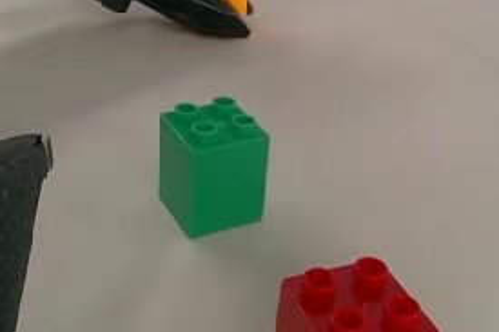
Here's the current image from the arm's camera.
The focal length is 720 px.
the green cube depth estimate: 25.6 centimetres.
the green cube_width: 4.0 centimetres.
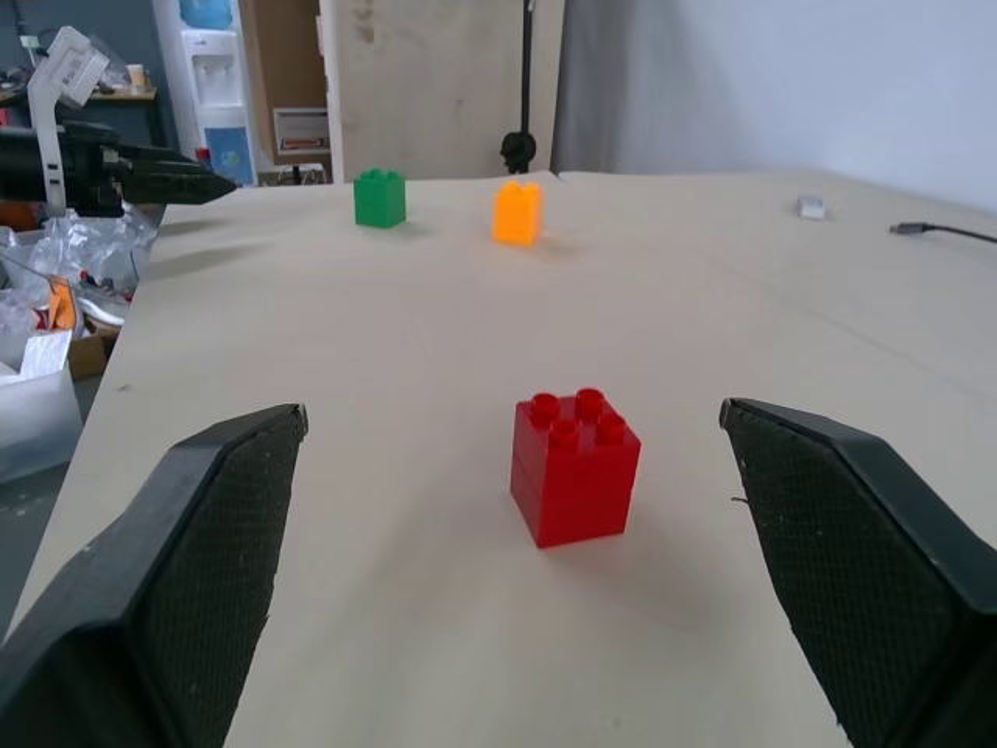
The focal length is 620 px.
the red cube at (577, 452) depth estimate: 18.2 centimetres.
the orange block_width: 3.7 centimetres.
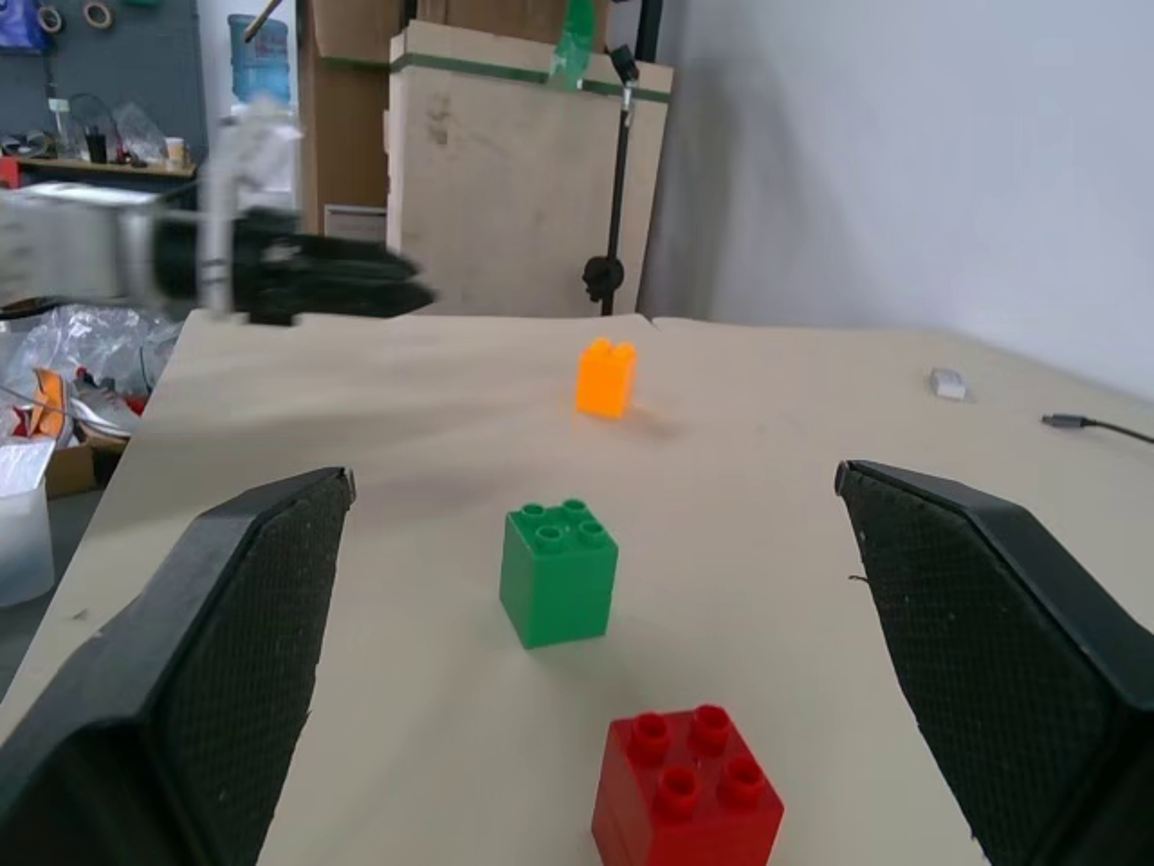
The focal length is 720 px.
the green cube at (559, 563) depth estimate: 23.9 centimetres.
